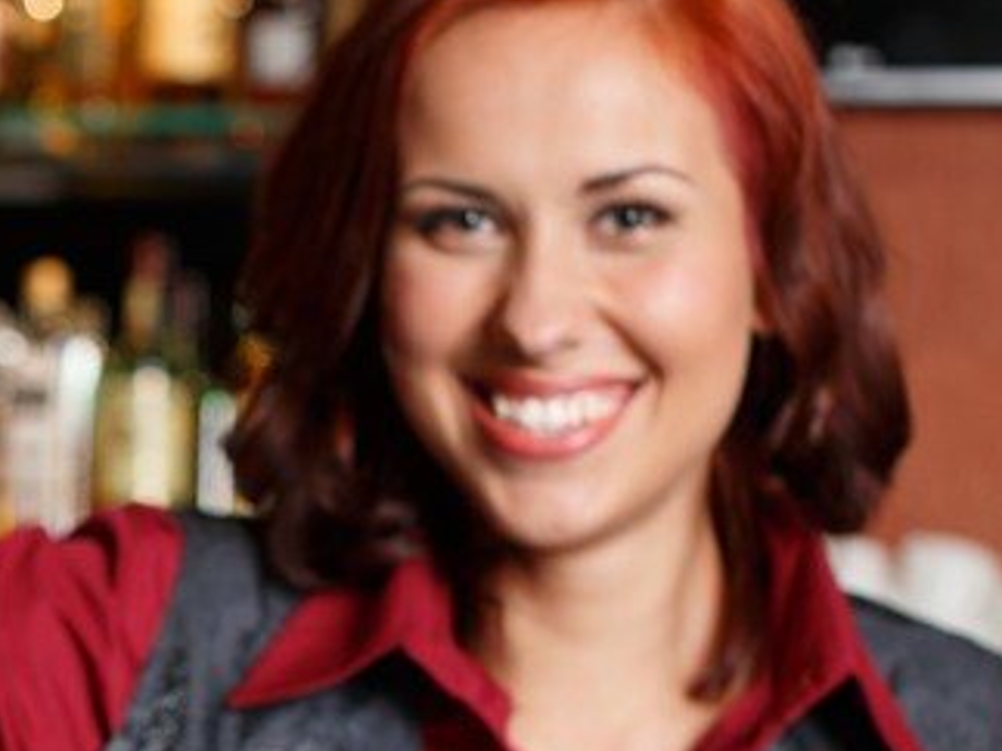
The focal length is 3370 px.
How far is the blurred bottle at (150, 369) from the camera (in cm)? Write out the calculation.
Edge pixels: (158, 232), (141, 503)
Real span ~ 24.4 cm
Span in pixels = sqrt((158 - 141)**2 + (503 - 232)**2) = 272 px
Depth = focal length * real span / span in pixels = 3370 * 24.4 / 272 = 302.3 cm
